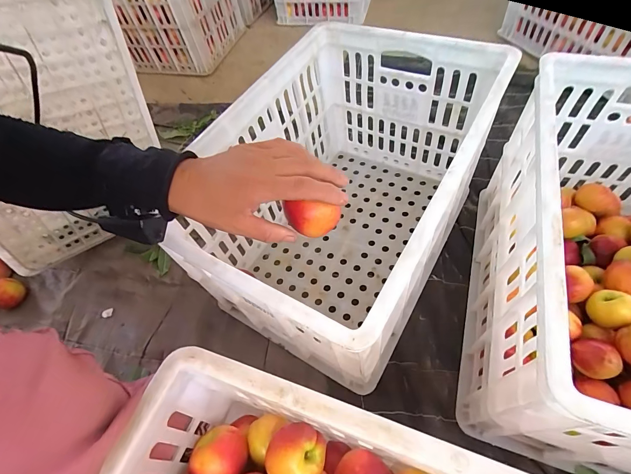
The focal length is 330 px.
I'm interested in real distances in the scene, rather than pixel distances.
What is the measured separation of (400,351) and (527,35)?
109.8 centimetres

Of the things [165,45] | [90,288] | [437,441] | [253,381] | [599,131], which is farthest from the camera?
[165,45]

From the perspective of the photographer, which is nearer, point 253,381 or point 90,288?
point 253,381

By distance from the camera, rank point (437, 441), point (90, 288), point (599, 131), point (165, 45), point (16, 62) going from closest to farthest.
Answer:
point (437, 441), point (16, 62), point (599, 131), point (90, 288), point (165, 45)

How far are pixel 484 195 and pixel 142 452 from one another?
0.728 meters

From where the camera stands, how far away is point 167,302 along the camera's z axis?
0.663 meters

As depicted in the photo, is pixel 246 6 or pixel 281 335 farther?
pixel 246 6

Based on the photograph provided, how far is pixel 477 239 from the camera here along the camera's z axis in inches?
26.59

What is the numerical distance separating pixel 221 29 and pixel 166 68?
21.6 centimetres

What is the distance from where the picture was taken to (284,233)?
0.308 m

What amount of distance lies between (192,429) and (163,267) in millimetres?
439

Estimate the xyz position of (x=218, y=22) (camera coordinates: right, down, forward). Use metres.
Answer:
(-0.312, -0.689, 1.058)

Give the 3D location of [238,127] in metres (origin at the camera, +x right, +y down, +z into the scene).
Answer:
(-0.114, -0.162, 0.490)

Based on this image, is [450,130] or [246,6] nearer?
[450,130]

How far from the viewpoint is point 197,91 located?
3.509 ft

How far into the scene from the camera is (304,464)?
0.300 m

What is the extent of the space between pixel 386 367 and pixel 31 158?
0.540 meters

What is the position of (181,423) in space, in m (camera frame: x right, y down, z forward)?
(-0.129, 0.180, 0.318)

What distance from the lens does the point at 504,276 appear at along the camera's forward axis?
46.3cm

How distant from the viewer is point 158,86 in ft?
3.608

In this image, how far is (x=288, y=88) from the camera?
589mm

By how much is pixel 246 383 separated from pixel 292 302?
0.080 m

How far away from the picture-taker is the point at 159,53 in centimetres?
102.7
